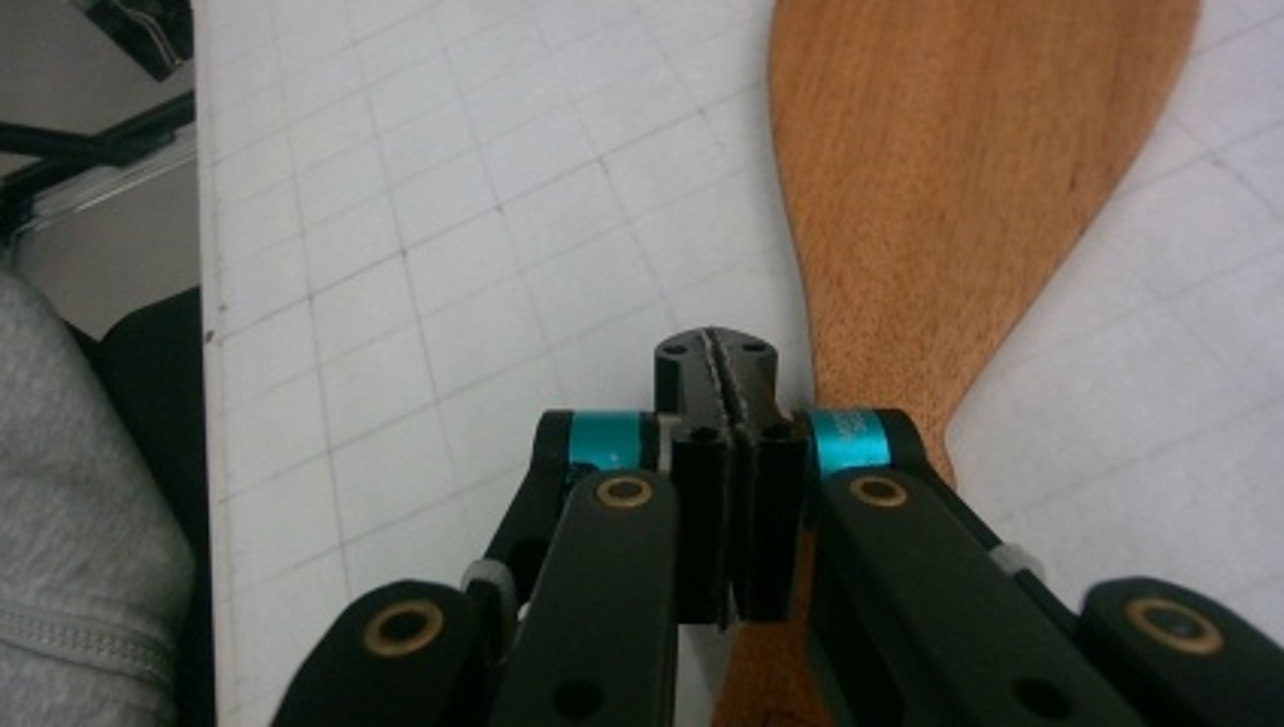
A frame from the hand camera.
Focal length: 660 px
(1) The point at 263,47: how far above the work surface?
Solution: Approximately 0.0 centimeters
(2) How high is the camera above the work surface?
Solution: Approximately 10.6 centimeters
